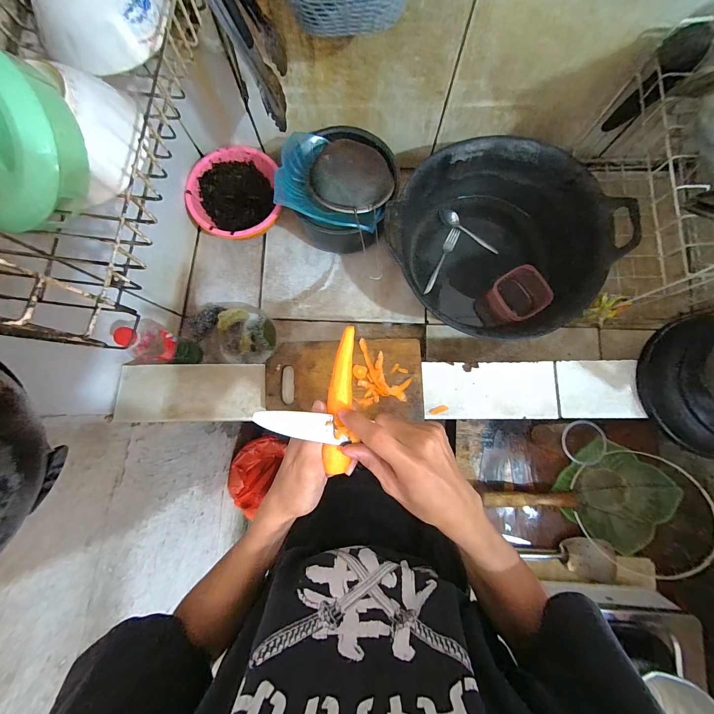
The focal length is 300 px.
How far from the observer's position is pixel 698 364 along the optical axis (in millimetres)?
512

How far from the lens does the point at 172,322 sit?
675mm

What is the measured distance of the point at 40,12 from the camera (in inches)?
12.77

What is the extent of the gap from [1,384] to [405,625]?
0.418 metres

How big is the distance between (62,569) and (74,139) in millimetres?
628

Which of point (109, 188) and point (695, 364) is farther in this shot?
point (695, 364)

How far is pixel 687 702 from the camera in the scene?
51.5 cm

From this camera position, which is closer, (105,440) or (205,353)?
(105,440)

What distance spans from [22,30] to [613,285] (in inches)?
41.45

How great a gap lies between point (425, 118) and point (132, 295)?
2.214 ft

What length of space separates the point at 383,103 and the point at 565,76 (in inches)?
12.97

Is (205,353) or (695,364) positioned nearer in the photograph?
(695,364)

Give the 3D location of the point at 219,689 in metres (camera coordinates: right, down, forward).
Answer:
(-0.102, 0.247, 0.226)

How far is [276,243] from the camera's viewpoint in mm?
749

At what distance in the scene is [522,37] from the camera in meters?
0.490

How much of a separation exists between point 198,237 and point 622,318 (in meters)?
1.001

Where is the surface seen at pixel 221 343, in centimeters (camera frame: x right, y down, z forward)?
(-30.4, -2.9, 68.3)

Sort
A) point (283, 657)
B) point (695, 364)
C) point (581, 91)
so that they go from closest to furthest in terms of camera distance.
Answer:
point (283, 657), point (695, 364), point (581, 91)

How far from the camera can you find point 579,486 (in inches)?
29.52

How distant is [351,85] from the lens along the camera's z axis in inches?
22.31

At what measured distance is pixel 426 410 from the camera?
545mm

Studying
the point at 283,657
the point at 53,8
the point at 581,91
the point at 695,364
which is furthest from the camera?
the point at 581,91

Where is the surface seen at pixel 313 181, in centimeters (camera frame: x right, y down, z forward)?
(-8.4, -34.3, 59.5)
